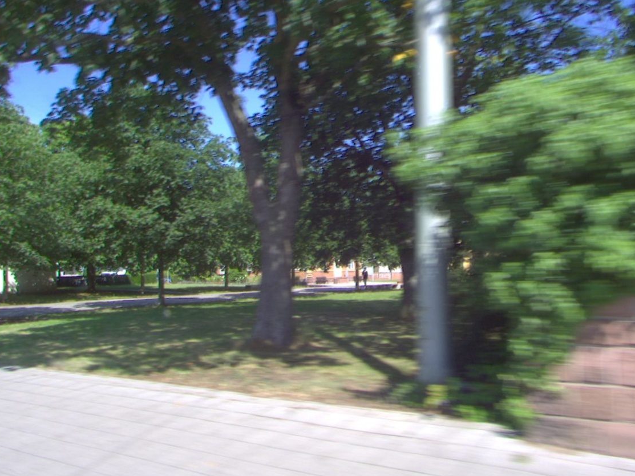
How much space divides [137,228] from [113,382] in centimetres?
1746

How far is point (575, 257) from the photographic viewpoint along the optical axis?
3.64 meters

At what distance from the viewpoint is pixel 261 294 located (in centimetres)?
955

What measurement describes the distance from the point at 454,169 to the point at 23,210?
16525mm

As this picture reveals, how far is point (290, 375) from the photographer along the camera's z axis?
6894mm

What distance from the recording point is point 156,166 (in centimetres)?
2217

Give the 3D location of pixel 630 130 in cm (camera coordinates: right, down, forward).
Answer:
(191, -63, 340)

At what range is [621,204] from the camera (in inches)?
137

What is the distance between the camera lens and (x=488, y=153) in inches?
144

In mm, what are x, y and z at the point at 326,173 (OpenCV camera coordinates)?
(282, -1834, 16886)

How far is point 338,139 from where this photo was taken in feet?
14.6

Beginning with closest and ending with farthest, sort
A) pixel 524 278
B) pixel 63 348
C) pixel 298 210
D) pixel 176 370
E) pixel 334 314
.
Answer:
pixel 524 278 < pixel 176 370 < pixel 63 348 < pixel 298 210 < pixel 334 314

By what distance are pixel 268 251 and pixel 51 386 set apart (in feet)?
13.4

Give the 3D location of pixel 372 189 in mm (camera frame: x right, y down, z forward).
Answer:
(415, -348, 4246)

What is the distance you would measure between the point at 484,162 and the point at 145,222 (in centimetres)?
1944

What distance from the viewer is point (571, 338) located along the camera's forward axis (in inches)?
146

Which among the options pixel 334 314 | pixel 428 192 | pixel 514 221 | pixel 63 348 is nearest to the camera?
pixel 514 221

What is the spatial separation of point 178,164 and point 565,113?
20.7 metres

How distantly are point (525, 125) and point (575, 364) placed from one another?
1.58 metres

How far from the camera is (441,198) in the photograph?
381 cm

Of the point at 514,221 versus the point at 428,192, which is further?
the point at 428,192

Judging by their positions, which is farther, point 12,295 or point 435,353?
point 12,295

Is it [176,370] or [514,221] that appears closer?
[514,221]
